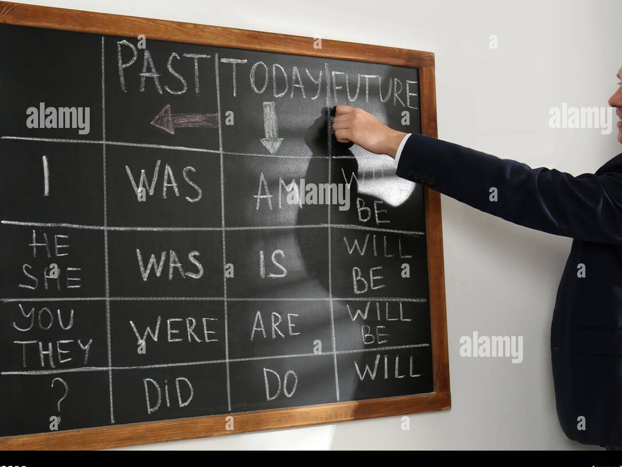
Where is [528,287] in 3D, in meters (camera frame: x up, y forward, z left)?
(-0.19, 2.30, -0.76)

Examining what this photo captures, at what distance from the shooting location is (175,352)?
1742mm

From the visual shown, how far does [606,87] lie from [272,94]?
139 centimetres

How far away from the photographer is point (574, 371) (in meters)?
2.08

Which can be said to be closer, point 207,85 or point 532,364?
point 207,85

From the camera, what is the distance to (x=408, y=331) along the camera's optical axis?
2.05 m

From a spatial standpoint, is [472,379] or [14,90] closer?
[14,90]

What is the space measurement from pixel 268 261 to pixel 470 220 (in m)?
0.74

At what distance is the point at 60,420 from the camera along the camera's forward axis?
1.61 m

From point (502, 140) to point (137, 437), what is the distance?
1.50 m

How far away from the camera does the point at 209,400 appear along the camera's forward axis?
1.77m

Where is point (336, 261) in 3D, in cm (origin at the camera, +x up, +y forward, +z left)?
(-8, 196, -8)

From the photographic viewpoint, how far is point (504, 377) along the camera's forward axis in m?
2.23

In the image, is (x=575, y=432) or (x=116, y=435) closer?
(x=116, y=435)

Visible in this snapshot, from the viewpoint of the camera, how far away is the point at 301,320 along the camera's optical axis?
190 cm

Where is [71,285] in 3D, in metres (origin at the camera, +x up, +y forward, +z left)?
(-0.13, 1.65, 0.59)

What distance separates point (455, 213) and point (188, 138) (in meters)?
0.91

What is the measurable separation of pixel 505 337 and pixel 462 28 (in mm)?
1056

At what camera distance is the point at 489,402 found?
2202 millimetres

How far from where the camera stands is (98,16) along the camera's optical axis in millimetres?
1688

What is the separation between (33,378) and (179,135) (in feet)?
2.31
